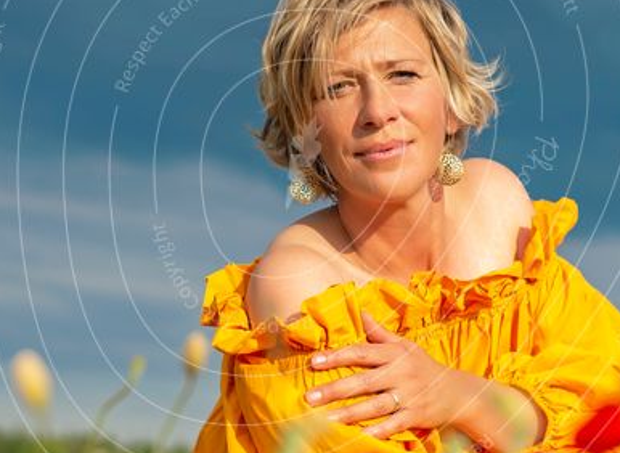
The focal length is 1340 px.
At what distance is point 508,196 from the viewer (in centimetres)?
359

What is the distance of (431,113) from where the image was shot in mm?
3348

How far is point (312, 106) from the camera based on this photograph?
3385 millimetres

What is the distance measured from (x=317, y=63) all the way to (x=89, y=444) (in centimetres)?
110

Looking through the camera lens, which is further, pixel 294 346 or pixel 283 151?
pixel 283 151

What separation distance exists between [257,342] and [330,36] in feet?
2.52

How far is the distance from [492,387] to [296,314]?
0.49 meters

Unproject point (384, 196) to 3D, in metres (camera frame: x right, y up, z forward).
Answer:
(0.19, 0.07, 3.34)

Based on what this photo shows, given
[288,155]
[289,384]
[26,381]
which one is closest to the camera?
[26,381]

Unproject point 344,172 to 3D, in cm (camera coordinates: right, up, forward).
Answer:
(9, 13, 333)

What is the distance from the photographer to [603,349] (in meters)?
3.30

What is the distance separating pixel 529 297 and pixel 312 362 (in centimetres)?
60

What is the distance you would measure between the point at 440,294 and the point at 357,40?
0.65 meters

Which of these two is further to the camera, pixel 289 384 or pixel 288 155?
pixel 288 155

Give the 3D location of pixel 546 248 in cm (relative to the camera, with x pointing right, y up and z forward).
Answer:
(60, -5, 338)

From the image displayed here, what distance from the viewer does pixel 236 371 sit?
3.24m

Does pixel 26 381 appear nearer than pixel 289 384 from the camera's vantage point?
Yes

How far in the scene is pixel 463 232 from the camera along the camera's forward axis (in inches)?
138

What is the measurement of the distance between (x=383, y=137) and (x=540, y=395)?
721 millimetres

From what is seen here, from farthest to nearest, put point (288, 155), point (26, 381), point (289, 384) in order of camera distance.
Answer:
point (288, 155) → point (289, 384) → point (26, 381)

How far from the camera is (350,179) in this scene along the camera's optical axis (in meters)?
3.32

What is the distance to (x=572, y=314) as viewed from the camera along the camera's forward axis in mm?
3308

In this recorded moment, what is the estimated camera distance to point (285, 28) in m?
3.37
